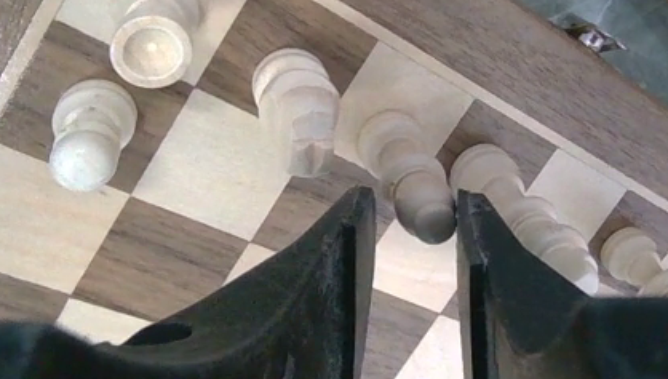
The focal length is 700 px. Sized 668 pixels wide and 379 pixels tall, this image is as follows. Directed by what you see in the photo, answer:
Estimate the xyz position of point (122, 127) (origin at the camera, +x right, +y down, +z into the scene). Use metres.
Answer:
(-0.043, -0.013, 0.151)

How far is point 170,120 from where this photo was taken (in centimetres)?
16.2

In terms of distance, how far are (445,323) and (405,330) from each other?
0.012 m

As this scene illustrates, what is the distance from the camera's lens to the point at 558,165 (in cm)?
18.9

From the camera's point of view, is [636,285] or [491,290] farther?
[636,285]

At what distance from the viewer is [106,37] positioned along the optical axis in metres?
0.151

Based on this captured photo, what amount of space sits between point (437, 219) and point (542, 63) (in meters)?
0.058

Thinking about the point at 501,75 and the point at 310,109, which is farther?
the point at 501,75

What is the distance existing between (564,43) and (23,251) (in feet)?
0.454

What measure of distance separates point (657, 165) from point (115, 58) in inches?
6.01

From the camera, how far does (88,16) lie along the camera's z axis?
148 mm

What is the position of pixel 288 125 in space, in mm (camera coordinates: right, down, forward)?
(-9, -13, 140)

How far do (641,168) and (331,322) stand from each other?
13.1 centimetres

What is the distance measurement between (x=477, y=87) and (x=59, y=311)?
11.4cm

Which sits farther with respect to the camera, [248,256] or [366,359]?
[366,359]

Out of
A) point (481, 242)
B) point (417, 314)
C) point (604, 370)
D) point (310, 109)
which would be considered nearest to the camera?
point (604, 370)

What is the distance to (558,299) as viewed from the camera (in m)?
0.083

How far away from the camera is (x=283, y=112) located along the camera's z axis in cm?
14.3

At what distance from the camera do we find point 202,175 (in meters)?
0.170

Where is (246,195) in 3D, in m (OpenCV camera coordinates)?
(-0.020, 0.001, 0.175)

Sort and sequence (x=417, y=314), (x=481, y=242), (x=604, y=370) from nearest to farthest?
(x=604, y=370) < (x=481, y=242) < (x=417, y=314)

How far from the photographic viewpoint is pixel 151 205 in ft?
0.561

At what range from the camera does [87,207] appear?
0.552 ft
